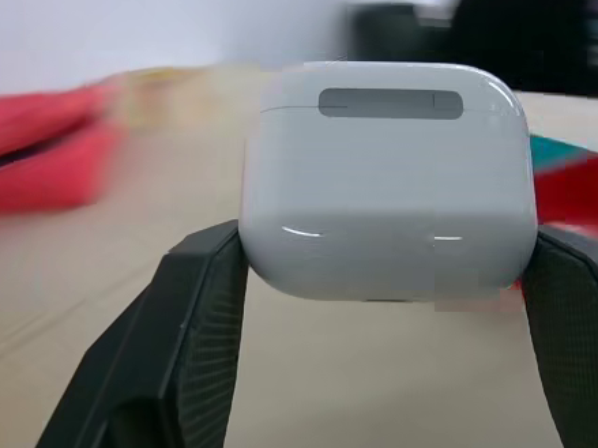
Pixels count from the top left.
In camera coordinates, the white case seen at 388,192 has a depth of 8.8 cm.
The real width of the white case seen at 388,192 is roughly 4.8 cm.
